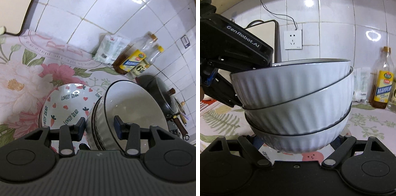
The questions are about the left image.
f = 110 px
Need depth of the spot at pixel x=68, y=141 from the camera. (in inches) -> Approximately 2.9 inches
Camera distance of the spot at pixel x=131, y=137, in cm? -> Approximately 7.6 centimeters
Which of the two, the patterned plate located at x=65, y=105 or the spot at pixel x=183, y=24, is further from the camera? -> The spot at pixel x=183, y=24
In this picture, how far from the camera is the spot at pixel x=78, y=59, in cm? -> Approximately 42.9 centimeters
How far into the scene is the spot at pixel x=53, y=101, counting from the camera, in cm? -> Approximately 24.7 centimeters
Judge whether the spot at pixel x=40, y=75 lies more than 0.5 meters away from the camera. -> No
